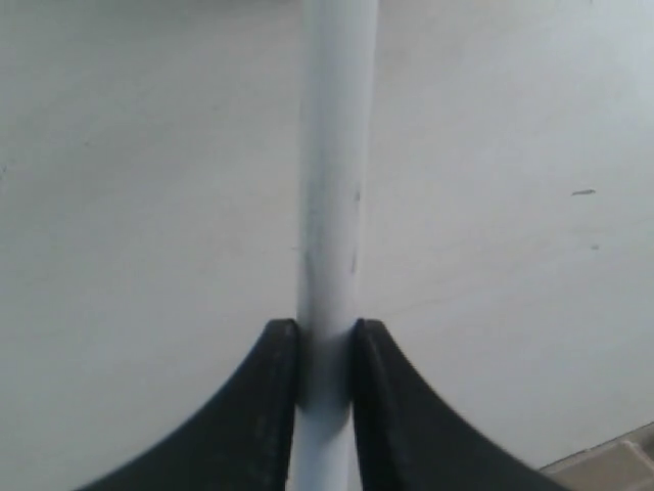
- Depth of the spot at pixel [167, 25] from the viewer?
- The z-distance from the camera to the spot at pixel [167, 25] is 9.9 inches.
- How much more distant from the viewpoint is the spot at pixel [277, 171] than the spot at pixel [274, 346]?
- From the camera, the spot at pixel [277, 171] is more distant than the spot at pixel [274, 346] by 6.5 inches.
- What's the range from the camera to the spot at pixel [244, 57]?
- The camera sees the spot at pixel [244, 57] at a depth of 10.1 inches.
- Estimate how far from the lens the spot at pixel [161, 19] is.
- Relative to the camera, the spot at pixel [161, 19] sits at a depth of 9.9 inches.
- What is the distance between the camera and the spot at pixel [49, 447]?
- The spot at pixel [49, 447] is at a depth of 10.5 inches.
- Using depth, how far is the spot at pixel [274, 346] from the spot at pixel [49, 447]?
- Straight-line distance, the spot at pixel [274, 346] to the spot at pixel [49, 447]: 9.3 inches.
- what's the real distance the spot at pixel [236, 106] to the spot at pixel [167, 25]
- Taking depth into account, the spot at pixel [236, 106] and the spot at pixel [167, 25] are 2.0 inches apart.
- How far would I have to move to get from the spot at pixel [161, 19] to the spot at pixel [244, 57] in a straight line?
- As the crow flies, the spot at pixel [161, 19] to the spot at pixel [244, 57] is 1.7 inches.
